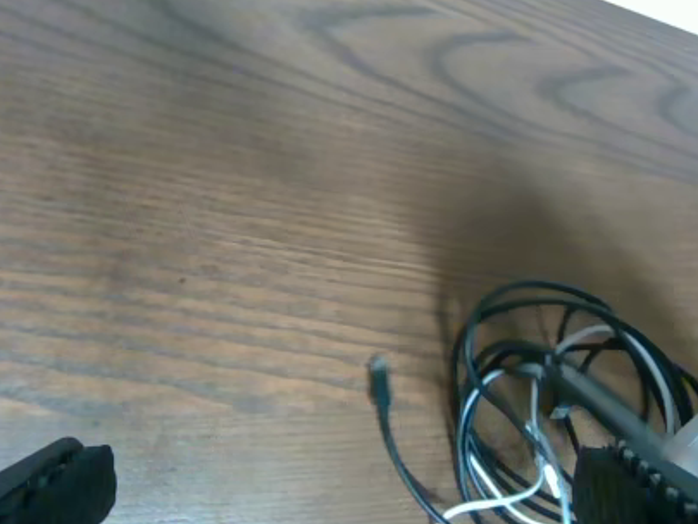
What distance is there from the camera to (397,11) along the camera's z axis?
40.3 cm

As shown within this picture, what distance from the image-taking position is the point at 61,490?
76 millimetres

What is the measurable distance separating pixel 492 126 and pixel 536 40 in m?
0.099

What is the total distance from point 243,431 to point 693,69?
0.528 m

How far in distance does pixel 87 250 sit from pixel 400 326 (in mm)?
186

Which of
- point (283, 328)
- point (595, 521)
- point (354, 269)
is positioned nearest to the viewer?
point (595, 521)

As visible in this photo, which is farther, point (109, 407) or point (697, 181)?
point (697, 181)

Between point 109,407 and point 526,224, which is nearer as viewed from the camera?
point 109,407

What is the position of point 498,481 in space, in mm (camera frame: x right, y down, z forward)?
(97, 142, 359)

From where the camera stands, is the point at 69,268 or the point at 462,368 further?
the point at 462,368

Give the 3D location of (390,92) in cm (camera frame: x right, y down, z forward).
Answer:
(2.8, -11.6, 38.6)

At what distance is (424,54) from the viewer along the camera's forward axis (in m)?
0.405

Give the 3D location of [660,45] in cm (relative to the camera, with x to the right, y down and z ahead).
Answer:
(29.0, -20.1, 52.1)

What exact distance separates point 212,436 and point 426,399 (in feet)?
0.437

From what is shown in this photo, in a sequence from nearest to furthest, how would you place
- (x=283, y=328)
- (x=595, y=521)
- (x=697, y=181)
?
(x=595, y=521) → (x=283, y=328) → (x=697, y=181)

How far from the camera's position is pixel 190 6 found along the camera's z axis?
0.339 m

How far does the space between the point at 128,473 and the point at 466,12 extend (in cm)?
38.8

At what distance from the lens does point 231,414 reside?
30.1cm

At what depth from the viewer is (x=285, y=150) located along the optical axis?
0.345 metres

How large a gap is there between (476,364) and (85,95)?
284 mm

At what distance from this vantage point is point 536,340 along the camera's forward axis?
39.4 cm

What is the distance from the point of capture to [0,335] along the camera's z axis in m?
0.265

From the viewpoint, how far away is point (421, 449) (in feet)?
1.123
